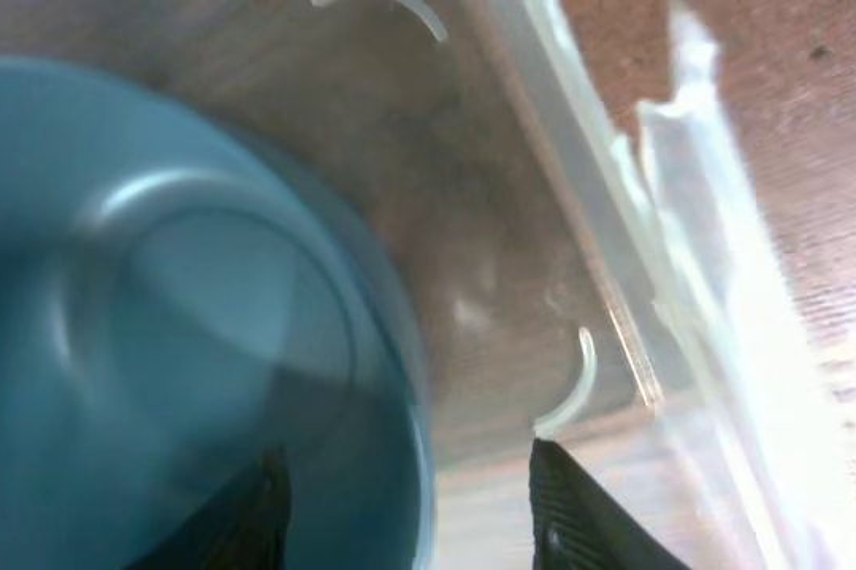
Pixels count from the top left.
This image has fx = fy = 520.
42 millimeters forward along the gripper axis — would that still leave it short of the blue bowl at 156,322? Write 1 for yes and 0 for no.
1
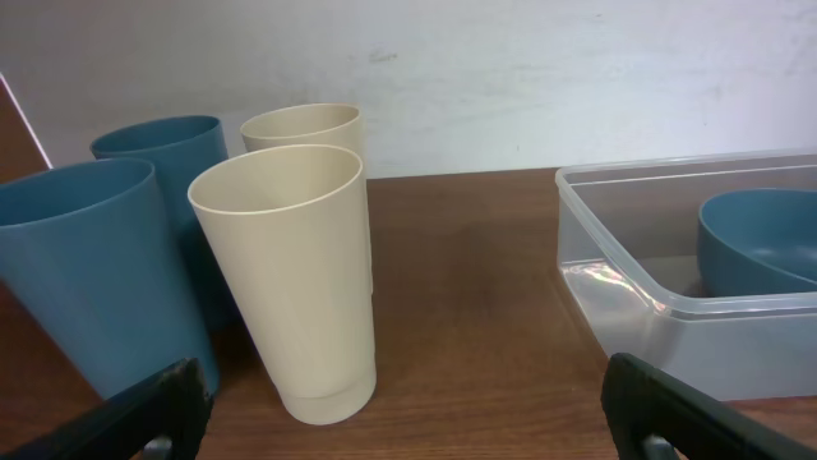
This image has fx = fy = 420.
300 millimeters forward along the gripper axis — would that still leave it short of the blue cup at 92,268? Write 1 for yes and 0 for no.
0
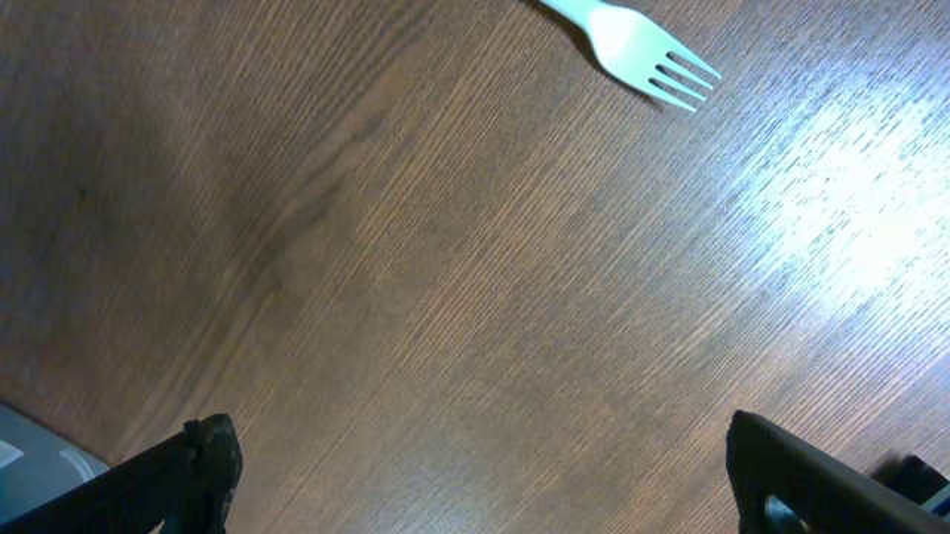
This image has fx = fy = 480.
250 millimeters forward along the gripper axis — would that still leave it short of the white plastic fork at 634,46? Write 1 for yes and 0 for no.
0
